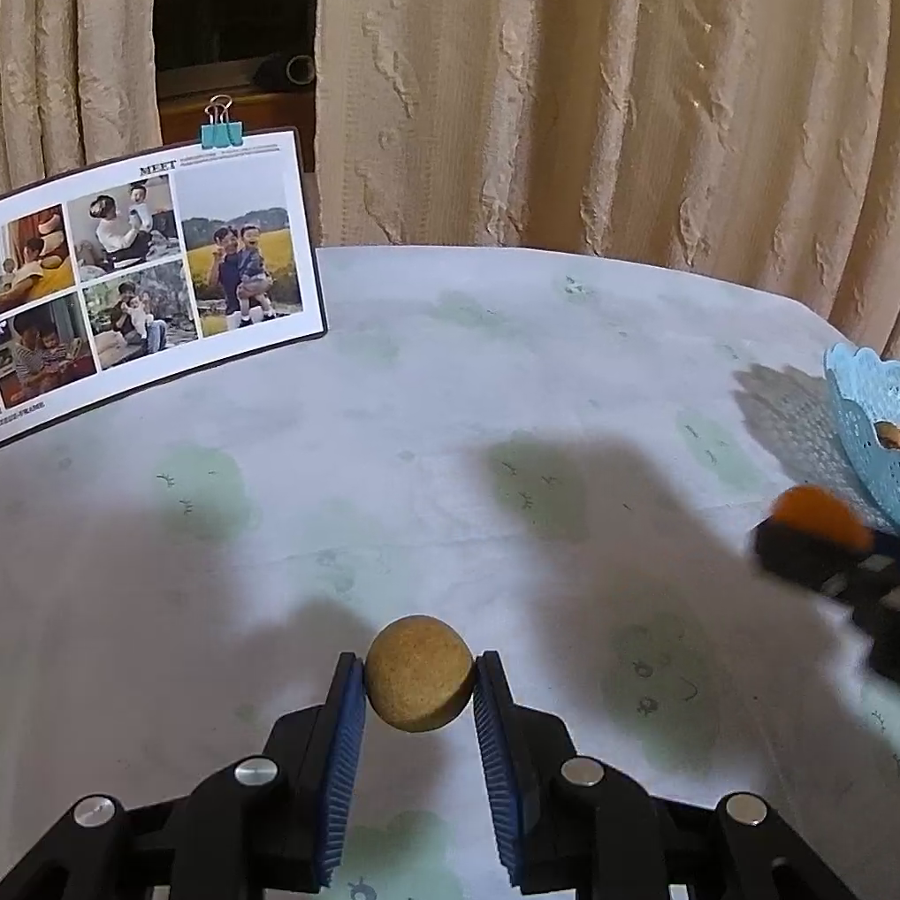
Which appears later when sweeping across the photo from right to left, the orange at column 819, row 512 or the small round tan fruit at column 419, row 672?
The small round tan fruit
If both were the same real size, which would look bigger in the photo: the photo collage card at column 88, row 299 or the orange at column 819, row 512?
The orange
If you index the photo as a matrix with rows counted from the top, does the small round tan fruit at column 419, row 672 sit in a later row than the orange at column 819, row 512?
Yes
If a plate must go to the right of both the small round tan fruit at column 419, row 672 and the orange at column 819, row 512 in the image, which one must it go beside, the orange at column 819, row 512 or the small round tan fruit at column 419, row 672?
The orange
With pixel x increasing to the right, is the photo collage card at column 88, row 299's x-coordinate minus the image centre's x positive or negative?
Negative
